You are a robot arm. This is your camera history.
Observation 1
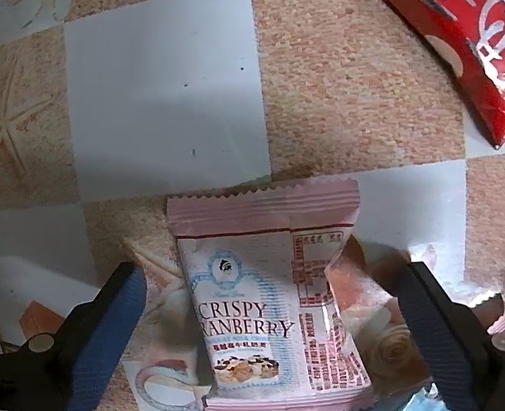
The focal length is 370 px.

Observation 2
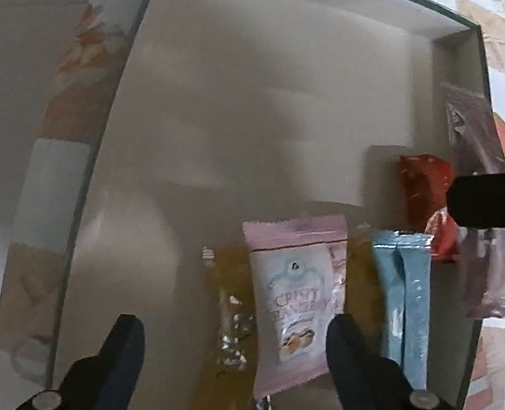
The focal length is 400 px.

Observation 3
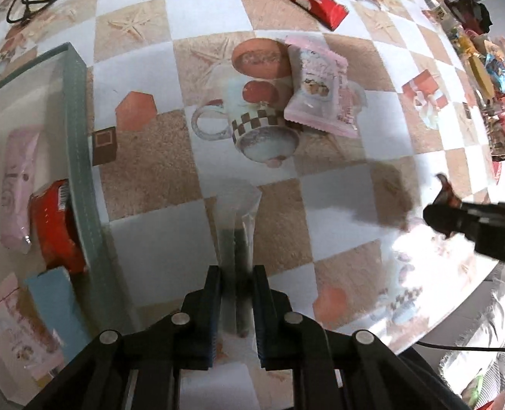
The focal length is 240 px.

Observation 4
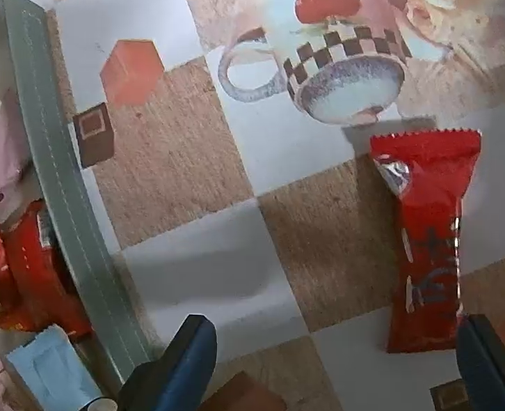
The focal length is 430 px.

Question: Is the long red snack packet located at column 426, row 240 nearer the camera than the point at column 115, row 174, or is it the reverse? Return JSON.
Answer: {"value": "long red snack packet located at column 426, row 240"}

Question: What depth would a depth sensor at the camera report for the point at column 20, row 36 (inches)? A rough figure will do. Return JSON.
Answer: {"value_in": 6}

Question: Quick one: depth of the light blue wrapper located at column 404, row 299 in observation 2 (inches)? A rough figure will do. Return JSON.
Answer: {"value_in": 7}

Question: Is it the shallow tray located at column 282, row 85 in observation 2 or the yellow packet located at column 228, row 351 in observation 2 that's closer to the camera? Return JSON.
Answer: {"value": "yellow packet"}

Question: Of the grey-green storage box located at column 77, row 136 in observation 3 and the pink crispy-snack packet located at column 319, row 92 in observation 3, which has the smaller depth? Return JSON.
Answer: {"value": "grey-green storage box"}

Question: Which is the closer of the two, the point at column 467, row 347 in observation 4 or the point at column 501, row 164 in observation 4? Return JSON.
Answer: {"value": "point at column 467, row 347 in observation 4"}

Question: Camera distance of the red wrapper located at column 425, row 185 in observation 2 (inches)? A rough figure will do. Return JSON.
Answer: {"value_in": 8}

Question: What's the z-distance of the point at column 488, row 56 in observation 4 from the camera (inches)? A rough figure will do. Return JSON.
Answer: {"value_in": 6}

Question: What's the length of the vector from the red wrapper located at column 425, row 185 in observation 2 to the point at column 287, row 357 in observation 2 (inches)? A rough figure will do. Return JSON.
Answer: {"value_in": 5}

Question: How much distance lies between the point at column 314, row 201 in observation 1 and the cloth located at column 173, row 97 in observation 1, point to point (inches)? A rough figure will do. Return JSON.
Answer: {"value_in": 2}

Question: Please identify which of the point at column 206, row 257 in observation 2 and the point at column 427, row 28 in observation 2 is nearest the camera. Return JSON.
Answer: {"value": "point at column 206, row 257 in observation 2"}

